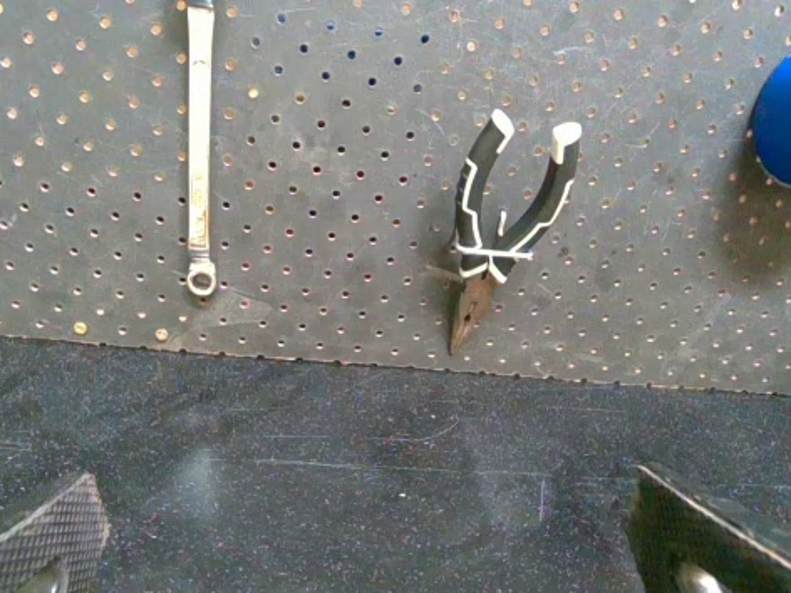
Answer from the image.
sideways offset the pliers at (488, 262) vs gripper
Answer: 64 millimetres to the right.
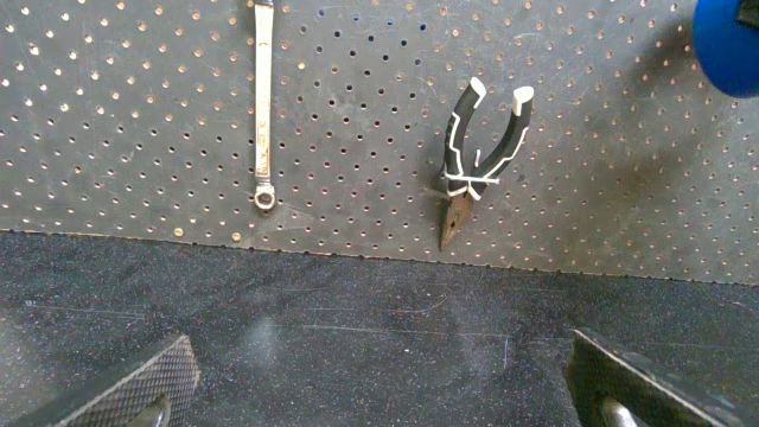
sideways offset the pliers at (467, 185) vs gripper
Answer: 64 millimetres to the right.
